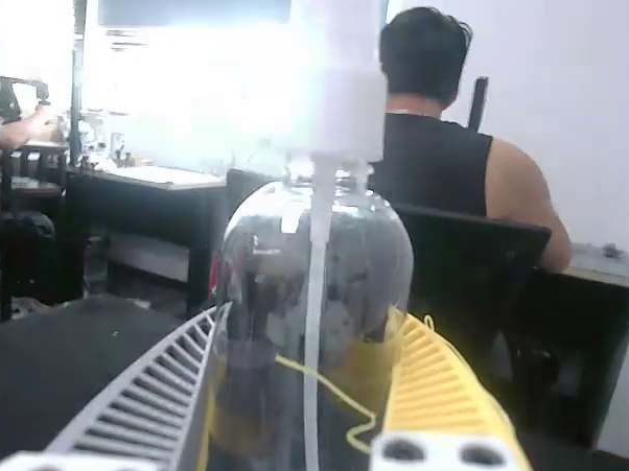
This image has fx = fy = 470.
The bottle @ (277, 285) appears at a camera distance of 0.3 ft.
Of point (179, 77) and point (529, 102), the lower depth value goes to point (529, 102).
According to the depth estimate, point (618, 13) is 5.2 ft from the camera.
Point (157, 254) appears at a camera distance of 8.6 ft.
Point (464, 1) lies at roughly 6.0 ft from the camera.
